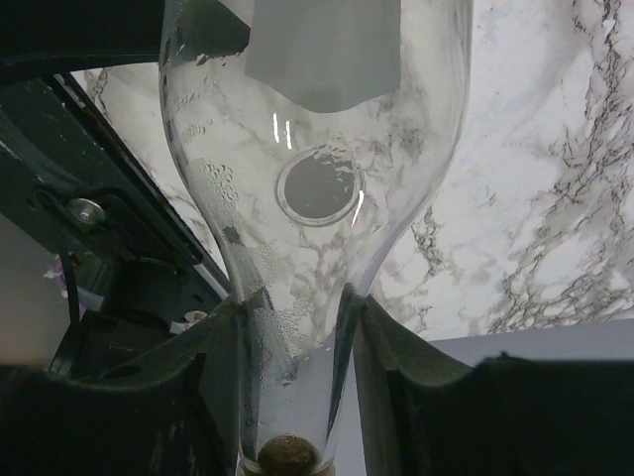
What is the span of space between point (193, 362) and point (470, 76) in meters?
0.234

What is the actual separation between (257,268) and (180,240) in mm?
275

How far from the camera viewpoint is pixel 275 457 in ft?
0.358

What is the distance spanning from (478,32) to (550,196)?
15.9 centimetres

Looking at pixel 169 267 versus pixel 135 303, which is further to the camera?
pixel 169 267

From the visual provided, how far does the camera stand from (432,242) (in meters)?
0.358

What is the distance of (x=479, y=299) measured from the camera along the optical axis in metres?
0.435

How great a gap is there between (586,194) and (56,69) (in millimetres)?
354

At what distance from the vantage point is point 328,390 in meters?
0.113

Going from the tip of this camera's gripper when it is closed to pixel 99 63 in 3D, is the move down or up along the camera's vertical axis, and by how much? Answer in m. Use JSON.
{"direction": "up", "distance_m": 0.078}

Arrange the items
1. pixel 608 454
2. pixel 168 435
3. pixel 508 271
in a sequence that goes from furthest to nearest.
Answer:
pixel 508 271 > pixel 168 435 > pixel 608 454

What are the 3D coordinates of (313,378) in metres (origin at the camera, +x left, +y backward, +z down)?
(0.002, -0.111, 0.039)

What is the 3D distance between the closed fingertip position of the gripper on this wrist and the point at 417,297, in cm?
30.8

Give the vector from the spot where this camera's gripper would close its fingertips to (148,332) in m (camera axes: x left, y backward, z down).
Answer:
(0.128, -0.150, 0.052)

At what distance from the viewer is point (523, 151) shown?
27.9cm

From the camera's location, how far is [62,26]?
0.379 feet

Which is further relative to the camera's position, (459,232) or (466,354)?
(466,354)

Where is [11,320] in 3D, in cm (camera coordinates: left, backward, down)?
(35.9, -44.6, 9.3)

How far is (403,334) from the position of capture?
0.301ft

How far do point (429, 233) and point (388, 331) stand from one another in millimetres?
269

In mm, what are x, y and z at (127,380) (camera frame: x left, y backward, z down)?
(31, -61, 22)

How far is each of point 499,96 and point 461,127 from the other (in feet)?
0.097

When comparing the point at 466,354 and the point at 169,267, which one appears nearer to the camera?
the point at 169,267

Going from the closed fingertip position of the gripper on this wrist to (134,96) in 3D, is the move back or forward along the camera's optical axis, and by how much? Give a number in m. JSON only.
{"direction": "forward", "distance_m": 0.099}

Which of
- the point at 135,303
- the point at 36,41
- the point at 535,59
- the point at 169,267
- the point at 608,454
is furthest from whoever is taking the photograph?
the point at 169,267

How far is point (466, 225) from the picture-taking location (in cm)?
34.0

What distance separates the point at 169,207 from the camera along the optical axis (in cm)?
32.7
